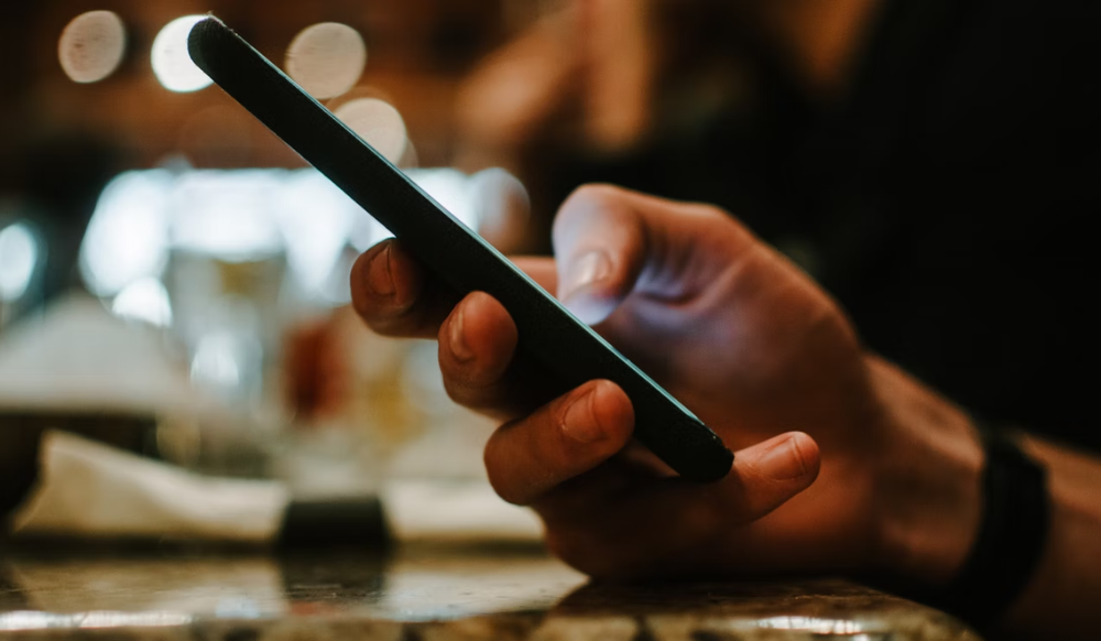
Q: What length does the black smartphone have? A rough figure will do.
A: 15cm
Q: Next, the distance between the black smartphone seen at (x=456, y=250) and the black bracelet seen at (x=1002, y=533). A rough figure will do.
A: 22cm
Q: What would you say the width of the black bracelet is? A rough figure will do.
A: 2cm
